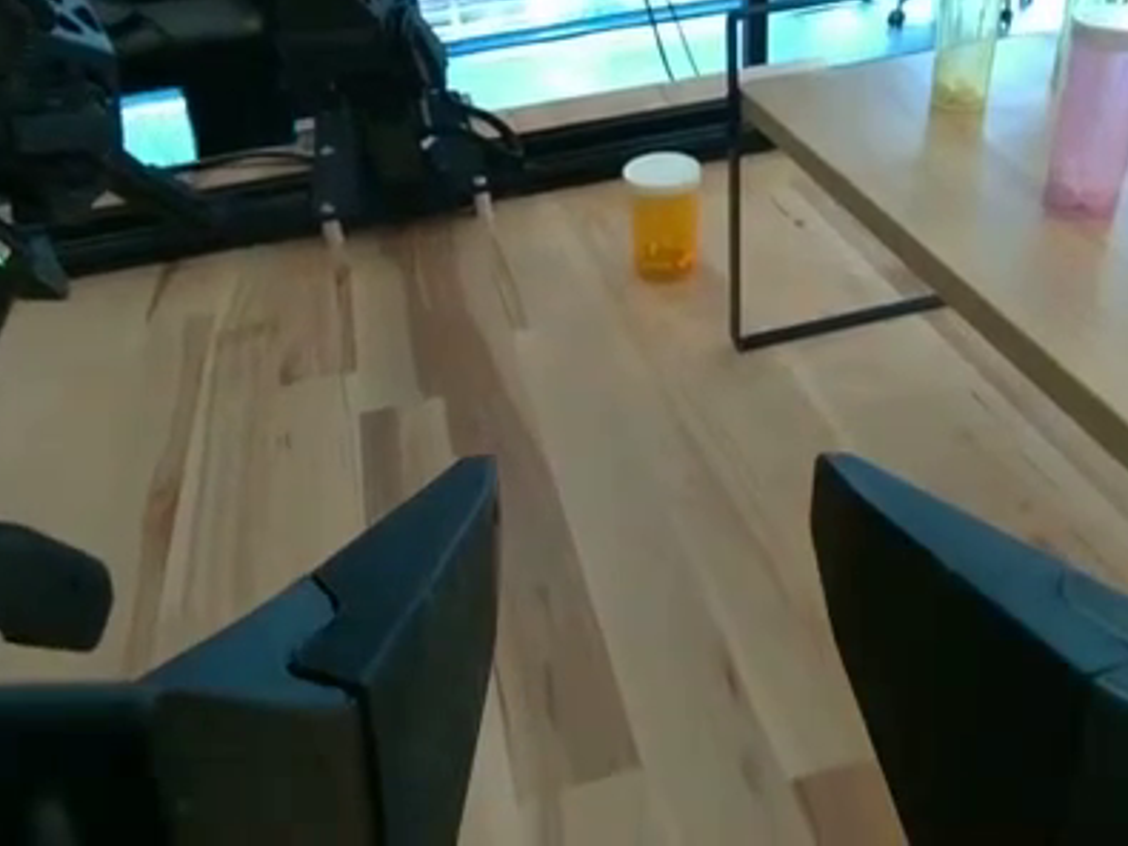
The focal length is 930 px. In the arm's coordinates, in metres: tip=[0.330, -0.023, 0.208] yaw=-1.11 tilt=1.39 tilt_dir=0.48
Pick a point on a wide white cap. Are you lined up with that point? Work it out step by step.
Wide white cap: pixel (1126, 30)
Going straight down, the gripper lands: below the image
Error right in the image ≈ 0.143 m
Error up in the image ≈ 0.187 m
Image right, in the arm's axes = (cos(yaw), sin(yaw)) = (cos(-1.11), sin(-1.11)) = (0.445, -0.896)
Image up, in the arm's axes = (-sin(yaw), cos(yaw)) = (0.896, 0.445)
Move = error right × image right + error up × image up = 0.143 × (0.445, -0.896) + 0.187 × (0.896, 0.445) = (0.231, -0.045) m
New position = tip + move = (0.330, -0.023) + (0.231, -0.045) = (0.561, -0.068) m
Length of the move = √(0.231² + (-0.045)²) = 0.235 m
Lined up (within 0.02 m)? 0.235 ≥ 0.02, so no
